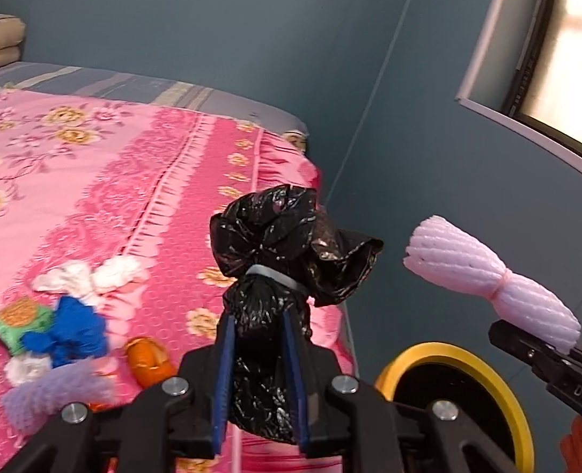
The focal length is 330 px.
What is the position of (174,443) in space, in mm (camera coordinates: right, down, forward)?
(-25, 48, 61)

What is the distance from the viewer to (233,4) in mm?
1347

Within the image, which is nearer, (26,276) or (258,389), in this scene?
(258,389)

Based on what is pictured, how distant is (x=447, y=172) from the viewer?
0.867 m

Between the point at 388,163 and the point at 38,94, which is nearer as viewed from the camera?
the point at 38,94

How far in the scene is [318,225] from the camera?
149 mm

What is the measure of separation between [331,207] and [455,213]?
1.089 metres

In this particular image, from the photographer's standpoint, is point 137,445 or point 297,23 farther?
point 297,23

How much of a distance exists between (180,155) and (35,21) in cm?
173.1

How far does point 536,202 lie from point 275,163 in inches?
24.93

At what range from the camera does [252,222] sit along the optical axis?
0.153 meters

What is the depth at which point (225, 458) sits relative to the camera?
0.850 ft

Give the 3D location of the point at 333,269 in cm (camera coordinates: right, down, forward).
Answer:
(1.9, 1.5, 14.5)

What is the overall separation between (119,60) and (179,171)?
133.9cm

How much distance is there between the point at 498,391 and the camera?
1.228ft

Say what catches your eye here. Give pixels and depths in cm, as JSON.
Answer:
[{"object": "blue scrap", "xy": [72, 333], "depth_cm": 25.9}, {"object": "yellow bin", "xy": [509, 402], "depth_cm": 35.8}, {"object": "orange peel", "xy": [149, 359], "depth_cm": 29.2}, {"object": "black bag", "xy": [271, 253], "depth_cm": 14.6}]

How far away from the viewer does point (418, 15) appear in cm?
120.5

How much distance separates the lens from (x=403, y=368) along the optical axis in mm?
352
